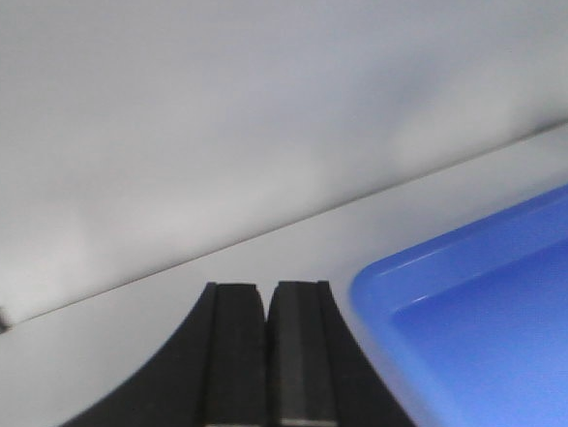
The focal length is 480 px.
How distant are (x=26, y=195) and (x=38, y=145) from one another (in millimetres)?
47

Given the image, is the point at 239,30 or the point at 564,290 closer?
the point at 564,290

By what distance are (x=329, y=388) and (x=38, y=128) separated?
38.2 centimetres

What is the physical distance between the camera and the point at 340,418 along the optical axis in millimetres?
76

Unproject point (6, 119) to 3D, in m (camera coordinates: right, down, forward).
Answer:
(-0.223, -0.075, 0.377)

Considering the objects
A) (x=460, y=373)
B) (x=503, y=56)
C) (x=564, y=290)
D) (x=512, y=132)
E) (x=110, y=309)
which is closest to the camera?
(x=460, y=373)

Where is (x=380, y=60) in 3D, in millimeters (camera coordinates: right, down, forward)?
(92, -146, 454)

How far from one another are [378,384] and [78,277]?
0.429m

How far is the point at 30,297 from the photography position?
0.448 metres

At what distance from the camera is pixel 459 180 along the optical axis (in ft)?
1.619

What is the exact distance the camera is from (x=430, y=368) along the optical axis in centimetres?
30.7

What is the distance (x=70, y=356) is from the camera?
39.7 cm

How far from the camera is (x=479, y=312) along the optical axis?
1.107ft

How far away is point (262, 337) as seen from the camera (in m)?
0.097

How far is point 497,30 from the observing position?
47.8cm

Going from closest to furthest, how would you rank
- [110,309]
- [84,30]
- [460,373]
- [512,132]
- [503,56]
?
[460,373], [84,30], [110,309], [503,56], [512,132]

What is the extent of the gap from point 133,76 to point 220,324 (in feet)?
1.119

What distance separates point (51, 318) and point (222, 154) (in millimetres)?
221

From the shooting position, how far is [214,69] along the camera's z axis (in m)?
0.409

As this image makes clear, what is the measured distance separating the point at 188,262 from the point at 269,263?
8.7 cm

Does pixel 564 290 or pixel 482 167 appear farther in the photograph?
pixel 482 167

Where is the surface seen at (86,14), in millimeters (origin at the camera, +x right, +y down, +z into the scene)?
(-152, -154, 360)

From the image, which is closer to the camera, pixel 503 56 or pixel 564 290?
pixel 564 290
